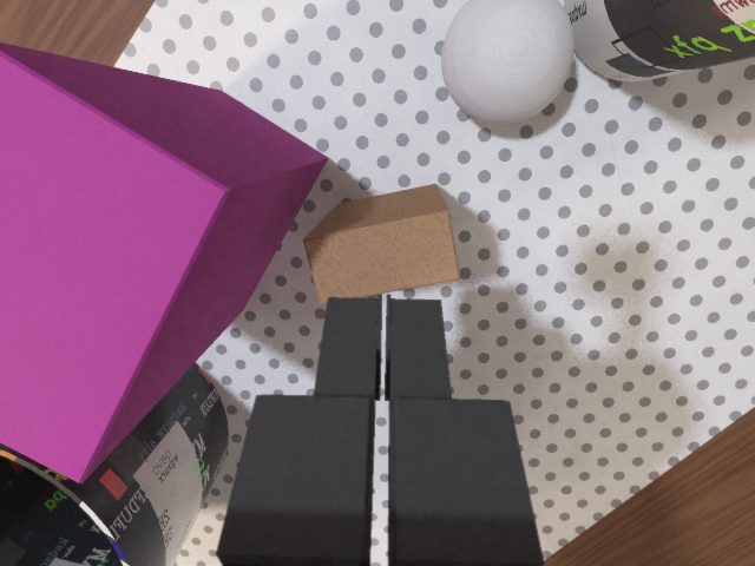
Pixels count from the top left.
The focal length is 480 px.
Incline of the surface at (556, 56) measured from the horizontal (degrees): 35
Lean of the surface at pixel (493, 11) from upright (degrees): 53
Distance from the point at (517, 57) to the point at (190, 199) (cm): 12.8
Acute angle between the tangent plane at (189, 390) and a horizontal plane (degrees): 87
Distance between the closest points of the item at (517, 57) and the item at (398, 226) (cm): 3.3
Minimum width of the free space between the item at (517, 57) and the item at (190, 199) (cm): 6.2
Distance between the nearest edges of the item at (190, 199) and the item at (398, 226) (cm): 1.5
